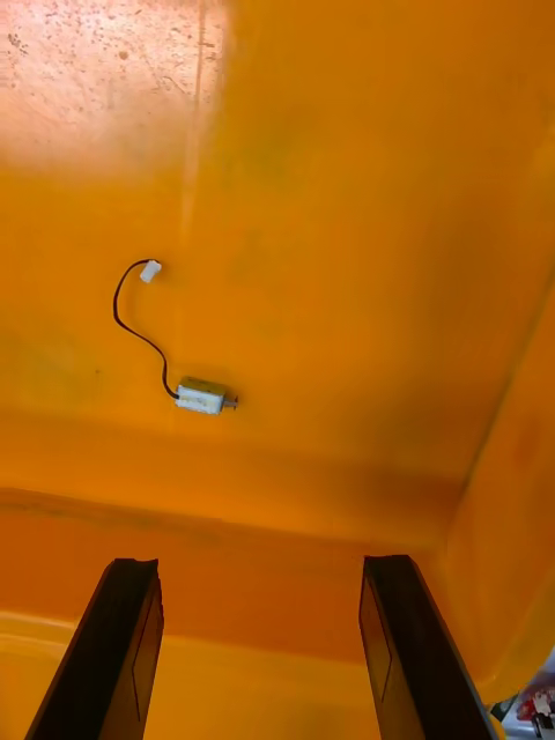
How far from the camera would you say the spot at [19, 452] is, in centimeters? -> 24 centimeters.
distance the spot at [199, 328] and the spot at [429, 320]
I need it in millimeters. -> 100 millimeters.
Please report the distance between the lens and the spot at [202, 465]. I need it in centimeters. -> 23 centimeters.
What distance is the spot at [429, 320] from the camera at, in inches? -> 8 inches.
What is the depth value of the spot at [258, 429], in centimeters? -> 22 centimeters.
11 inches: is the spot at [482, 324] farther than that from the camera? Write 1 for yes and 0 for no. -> 0
